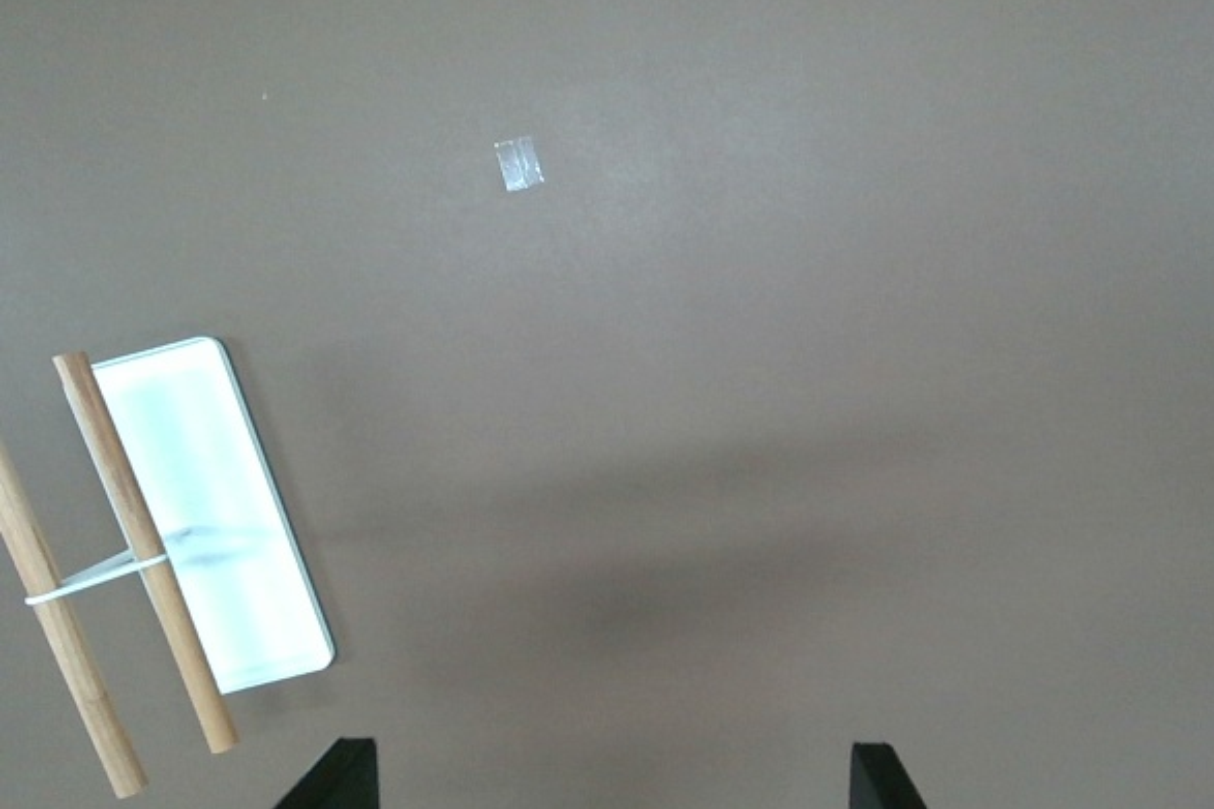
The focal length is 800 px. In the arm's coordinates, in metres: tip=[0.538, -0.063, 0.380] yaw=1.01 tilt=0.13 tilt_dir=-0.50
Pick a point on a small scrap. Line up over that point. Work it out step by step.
Small scrap: pixel (518, 164)
Spot straight below the gripper: (647, 421)
Offset right in the picture ≈ -0.078 m
Offset up in the picture ≈ 0.167 m
Picture right, in the arm's axes = (cos(yaw), sin(yaw)) = (cos(1.01), sin(1.01)) = (0.532, 0.847)
Picture up, in the arm's axes = (-sin(yaw), cos(yaw)) = (-0.847, 0.532)
Move = offset right × picture right + offset up × picture up = -0.078 × (0.532, 0.847) + 0.167 × (-0.847, 0.532) = (-0.183, 0.023) m
New position = tip + move = (0.538, -0.063) + (-0.183, 0.023) = (0.355, -0.040) m
Distance to move = √((-0.183)² + 0.023²) = 0.184 m
Lined up before moving (within 0.02 m)? 0.184 ≥ 0.02, so no
